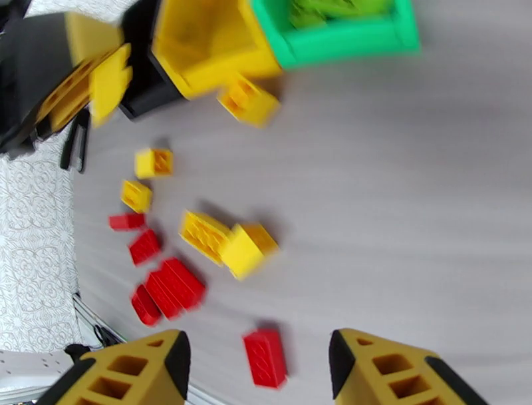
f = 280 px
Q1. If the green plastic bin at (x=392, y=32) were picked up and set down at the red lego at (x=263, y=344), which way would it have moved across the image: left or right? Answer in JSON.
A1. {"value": "left"}

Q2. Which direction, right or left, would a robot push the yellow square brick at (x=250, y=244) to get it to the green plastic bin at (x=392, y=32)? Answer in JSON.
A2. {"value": "right"}

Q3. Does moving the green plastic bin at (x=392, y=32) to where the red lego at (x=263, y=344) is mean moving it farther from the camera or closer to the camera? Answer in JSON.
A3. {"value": "farther"}

